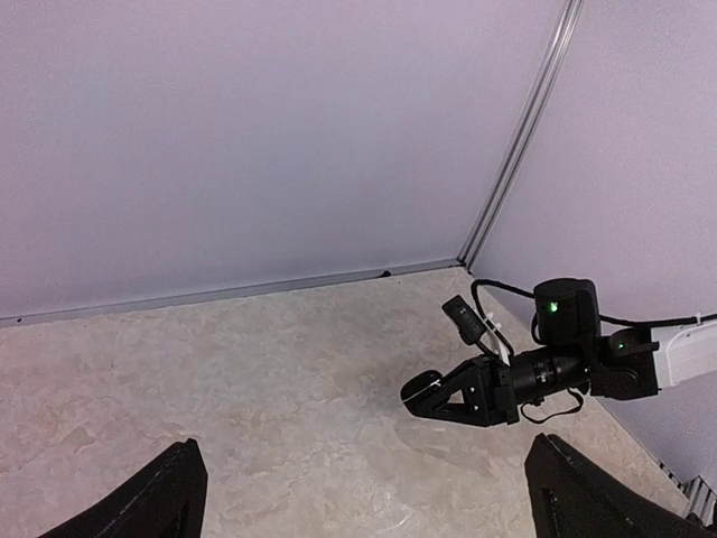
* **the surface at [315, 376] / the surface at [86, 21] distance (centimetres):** 51.7
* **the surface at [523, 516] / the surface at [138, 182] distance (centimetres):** 64.4
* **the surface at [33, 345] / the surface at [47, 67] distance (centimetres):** 34.4
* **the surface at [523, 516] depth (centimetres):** 40.0
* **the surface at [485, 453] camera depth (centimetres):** 47.4
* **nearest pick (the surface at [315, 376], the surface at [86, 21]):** surface at [86, 21]
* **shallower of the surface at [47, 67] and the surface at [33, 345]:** surface at [47, 67]
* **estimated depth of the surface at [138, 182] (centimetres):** 44.3
